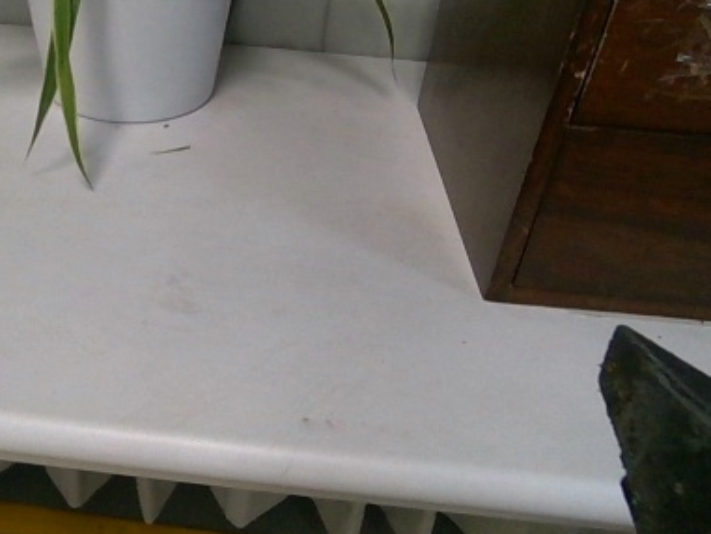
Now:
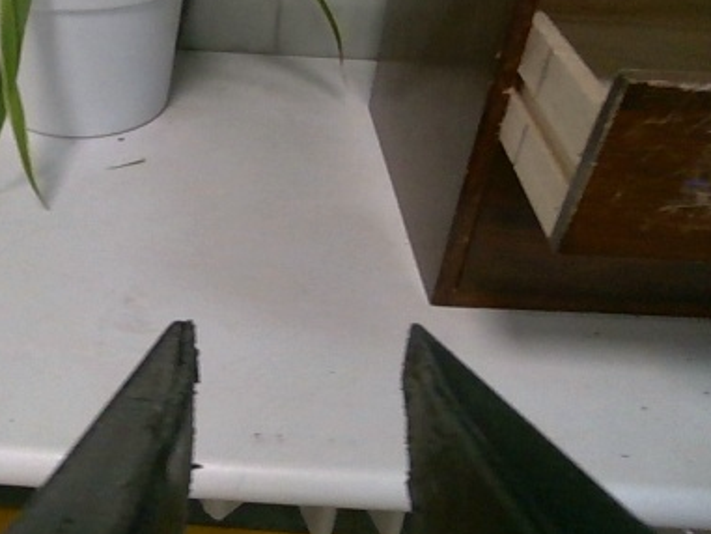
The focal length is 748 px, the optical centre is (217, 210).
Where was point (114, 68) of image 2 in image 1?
[164, 52]
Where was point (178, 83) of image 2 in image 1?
[223, 75]
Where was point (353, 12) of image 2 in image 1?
[404, 10]
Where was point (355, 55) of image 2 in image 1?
[404, 55]
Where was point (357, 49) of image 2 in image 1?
[407, 49]
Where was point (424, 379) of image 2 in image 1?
on the gripper
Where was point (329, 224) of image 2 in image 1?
[378, 217]
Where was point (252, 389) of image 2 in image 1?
[300, 375]
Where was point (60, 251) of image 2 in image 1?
[104, 230]
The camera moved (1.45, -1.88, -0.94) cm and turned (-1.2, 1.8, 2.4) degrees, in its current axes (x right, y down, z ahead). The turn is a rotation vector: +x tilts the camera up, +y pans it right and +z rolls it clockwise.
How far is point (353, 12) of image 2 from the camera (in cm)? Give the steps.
Same point in image 1: (404, 10)
Lens distortion: small
Corrected for the turn = (404, 10) rotated by (1.2, -1.8, -2.4) degrees = (371, -13)
Disparity in y = -13 - 12 = -25 px
Pixels from centre = -13 - 210 = -223 px
Depth = (focal length * move down - pixels from centre * move ahead) / disparity = (748 * (-1.88) - (-223) * (-0.94)) / (-25) = (-1406.24 - 209.62) / (-25) = -1615.86 / (-25) = 64.6 cm
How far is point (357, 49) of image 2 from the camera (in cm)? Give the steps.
Same point in image 1: (407, 49)
Lens distortion: small
Corrected for the turn = (407, 49) rotated by (1.2, -1.8, -2.4) degrees = (376, 26)
Disparity in y = 26 - 49 = -23 px
Pixels from centre = 26 - 210 = -184 px
Depth = (focal length * move down - pixels from centre * move ahead) / disparity = (748 * (-1.88) - (-184) * (-0.94)) / (-23) = (-1406.24 - 172.96) / (-23) = -1579.2 / (-23) = 68.7 cm
